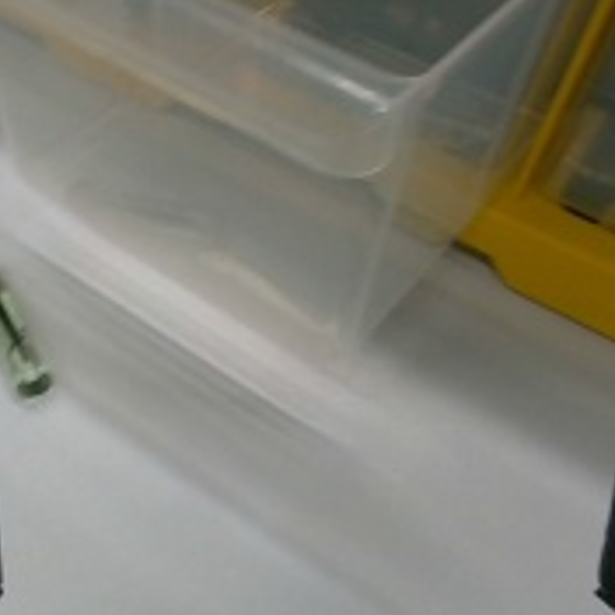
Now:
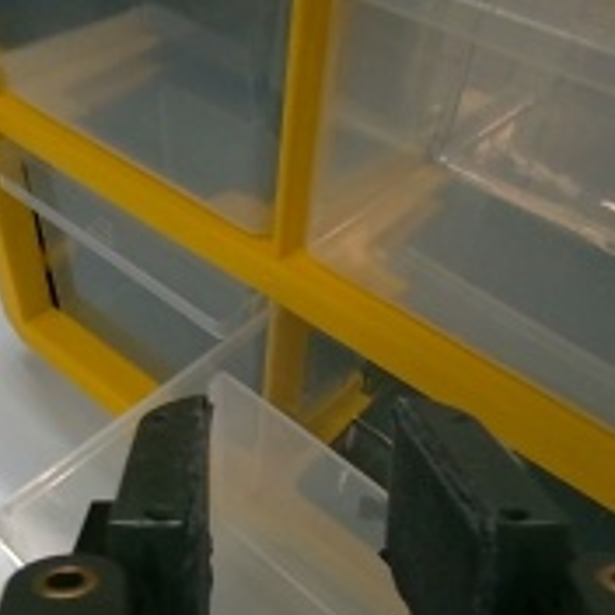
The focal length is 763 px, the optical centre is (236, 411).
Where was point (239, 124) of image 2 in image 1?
out of view
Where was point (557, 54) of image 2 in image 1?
out of view
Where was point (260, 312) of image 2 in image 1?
out of view
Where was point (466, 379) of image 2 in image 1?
out of view
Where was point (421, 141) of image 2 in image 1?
out of view
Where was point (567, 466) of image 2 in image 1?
out of view
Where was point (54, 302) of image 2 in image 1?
out of view
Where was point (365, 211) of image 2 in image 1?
out of view
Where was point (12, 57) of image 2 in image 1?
out of view
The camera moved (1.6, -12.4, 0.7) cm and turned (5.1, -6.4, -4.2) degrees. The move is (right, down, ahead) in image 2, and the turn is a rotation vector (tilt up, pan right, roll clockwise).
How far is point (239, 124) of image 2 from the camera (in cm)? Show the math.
Same point in image 1: out of view, so can't triangulate
Depth ≈ 18.2 cm
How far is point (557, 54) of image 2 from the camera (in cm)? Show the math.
Same point in image 1: out of view, so can't triangulate
Depth ≈ 11.4 cm
